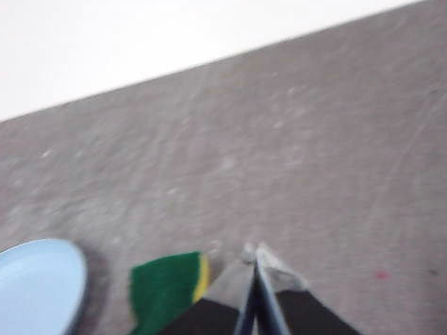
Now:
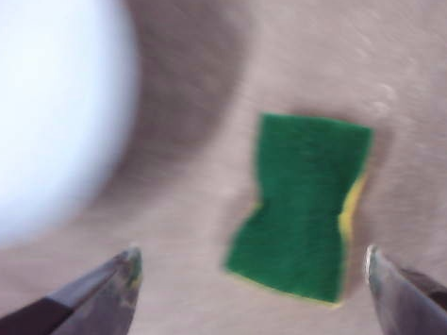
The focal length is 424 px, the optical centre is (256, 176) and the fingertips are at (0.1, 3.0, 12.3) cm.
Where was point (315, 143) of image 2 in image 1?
[165, 269]
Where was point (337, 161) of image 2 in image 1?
[181, 274]
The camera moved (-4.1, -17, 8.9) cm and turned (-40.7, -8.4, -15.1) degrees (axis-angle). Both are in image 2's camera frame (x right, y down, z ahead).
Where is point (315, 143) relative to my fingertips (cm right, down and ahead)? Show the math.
Same point in image 1: (165, 269)
Lens distortion: small
Without the rotation = (165, 269) rotated by (40.7, 8.4, 15.1) degrees = (244, -71)
Shift in y = -71 - 143 = -214 px
Pixels from centre = -71 - 176 = -247 px
Depth = (focal length * move down - pixels from centre * move ahead) / shift = (424 * (-17) - (-247) * 8.9) / (-214) = (-7208 - (-2198.3)) / (-214) = -5009.7 / (-214) = 23.4 cm
Right of the camera = (x - centre x) * depth / focal length = (315 - 256) * 23.4 / 424 = 3.3 cm
Down from the camera = (y - centre y) * depth / focal length = (143 - 176) * 23.4 / 424 = -1.8 cm
Offset = (right, down, depth) - fingertips = (3.3, -1.8, 23.4) - (0.1, 3.0, 12.3) = (3.2, -4.8, 11.1) cm
Between the fingers? no
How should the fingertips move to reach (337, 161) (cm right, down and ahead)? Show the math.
Same point in image 1: (181, 274)
Lens distortion: small
Without the rotation = (181, 274) rotated by (40.7, 8.4, 15.1) degrees = (260, -60)
Shift in y = -60 - 161 = -221 px
Pixels from centre = -60 - 176 = -236 px
Depth = (focal length * move down - pixels from centre * move ahead) / shift = (424 * (-17) - (-236) * 8.9) / (-221) = (-7208 - (-2100.4)) / (-221) = -5107.6 / (-221) = 23.1 cm
Right of the camera = (x - centre x) * depth / focal length = (337 - 256) * 23.1 / 424 = 4.4 cm
Down from the camera = (y - centre y) * depth / focal length = (161 - 176) * 23.1 / 424 = -0.8 cm
Offset = (right, down, depth) - fingertips = (4.4, -0.8, 23.1) - (0.1, 3.0, 12.3) = (4.3, -3.8, 10.8) cm
Between the fingers? no
